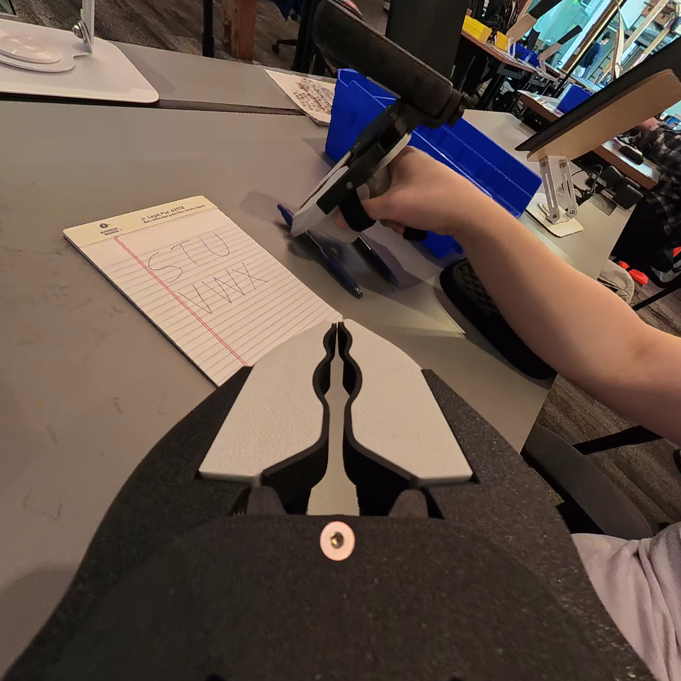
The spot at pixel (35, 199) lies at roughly 23.5 centimetres from the camera.
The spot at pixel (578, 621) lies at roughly 4.4 centimetres from the camera.
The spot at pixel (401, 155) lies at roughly 27.1 centimetres from the camera.
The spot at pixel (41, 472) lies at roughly 15.1 centimetres from the camera.
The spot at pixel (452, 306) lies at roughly 36.0 centimetres from the camera.
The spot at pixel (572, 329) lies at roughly 30.1 centimetres from the camera.
